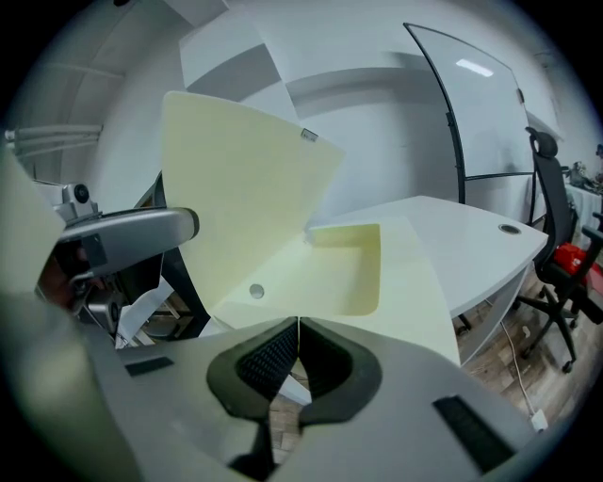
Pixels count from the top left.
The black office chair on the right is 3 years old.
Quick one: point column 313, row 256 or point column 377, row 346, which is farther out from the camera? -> I think point column 313, row 256.
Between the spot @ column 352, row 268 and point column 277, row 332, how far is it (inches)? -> 8.7in or so.
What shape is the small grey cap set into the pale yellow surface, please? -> The small grey cap is round.
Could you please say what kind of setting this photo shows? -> An indoor office or workspace
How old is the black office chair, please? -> The black office chair is 3 years old.
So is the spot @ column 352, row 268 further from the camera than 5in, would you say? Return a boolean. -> true
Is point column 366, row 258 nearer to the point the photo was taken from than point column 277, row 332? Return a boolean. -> false
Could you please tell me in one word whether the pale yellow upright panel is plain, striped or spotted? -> Plain
